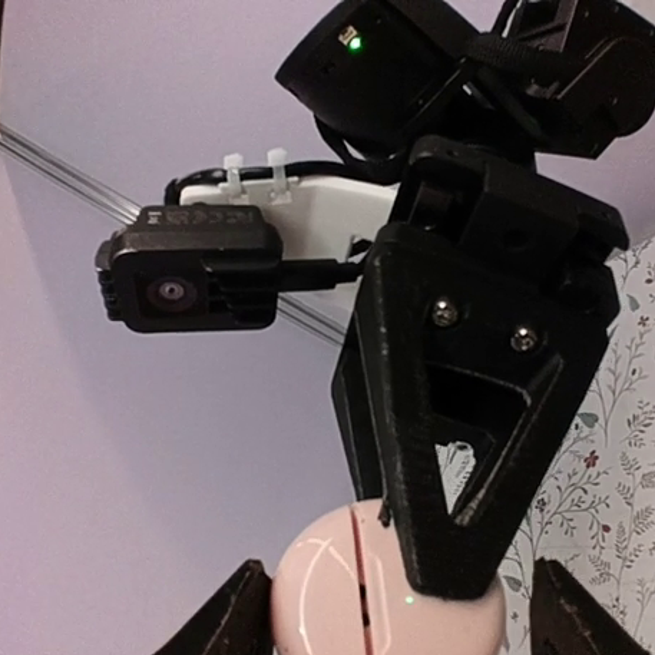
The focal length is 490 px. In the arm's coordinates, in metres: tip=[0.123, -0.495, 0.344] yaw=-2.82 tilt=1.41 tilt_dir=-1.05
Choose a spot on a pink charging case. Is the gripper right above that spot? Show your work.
Pink charging case: at (353, 627)
Spot straight below the gripper: (403, 584)
Offset right in the image ≈ -0.002 m
Offset up in the image ≈ -0.012 m
Image right, in the arm's axes = (cos(yaw), sin(yaw)) = (cos(-2.82), sin(-2.82)) = (-0.949, -0.316)
Image up, in the arm's axes = (-sin(yaw), cos(yaw)) = (0.316, -0.949)
Move = offset right × image right + offset up × image up = -0.002 × (-0.949, -0.316) + (-0.012) × (0.316, -0.949) = (-0.002, 0.012) m
New position = tip + move = (0.123, -0.495) + (-0.002, 0.012) = (0.121, -0.483) m
Length of the move = √((-0.002)² + 0.012²) = 0.012 m
Lined up (within 0.02 m)? 0.012 < 0.02, so yes
